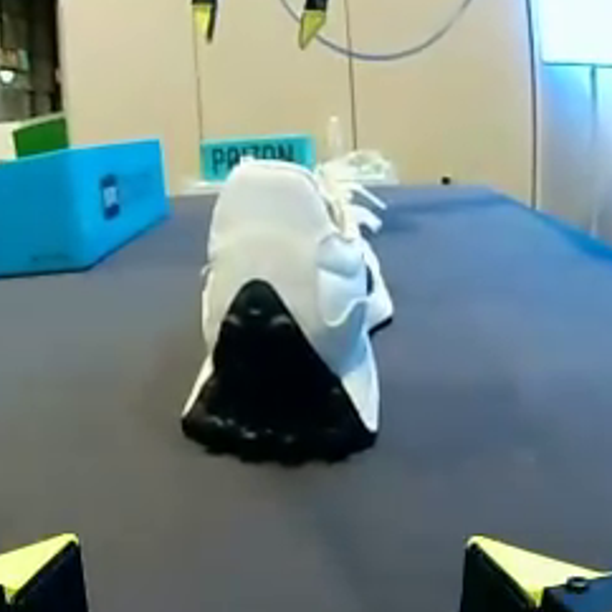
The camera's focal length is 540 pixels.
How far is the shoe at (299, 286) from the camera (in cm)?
22.7
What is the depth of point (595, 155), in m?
1.897
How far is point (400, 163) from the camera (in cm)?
225.7
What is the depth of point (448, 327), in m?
0.361
